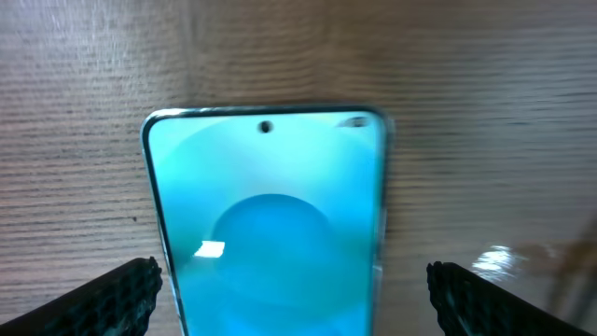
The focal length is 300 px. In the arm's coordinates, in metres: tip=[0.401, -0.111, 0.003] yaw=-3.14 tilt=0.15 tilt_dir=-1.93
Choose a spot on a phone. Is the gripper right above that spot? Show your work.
Phone: at (266, 173)
Going straight down, the gripper lands at: (295, 260)
Offset right in the picture ≈ -0.009 m
Offset up in the picture ≈ 0.031 m
Picture right, in the arm's axes = (cos(yaw), sin(yaw)) = (cos(-3.14), sin(-3.14)) = (-1.000, -0.002)
Picture up, in the arm's axes = (-sin(yaw), cos(yaw)) = (0.002, -1.000)
Move = offset right × picture right + offset up × picture up = -0.009 × (-1.000, -0.002) + 0.031 × (0.002, -1.000) = (0.009, -0.031) m
Target = tip + move = (0.401, -0.111) + (0.009, -0.031) = (0.410, -0.142) m
Length of the move = √(0.009² + (-0.031)²) = 0.032 m
Lined up (within 0.02 m)? 0.032 ≥ 0.02, so no
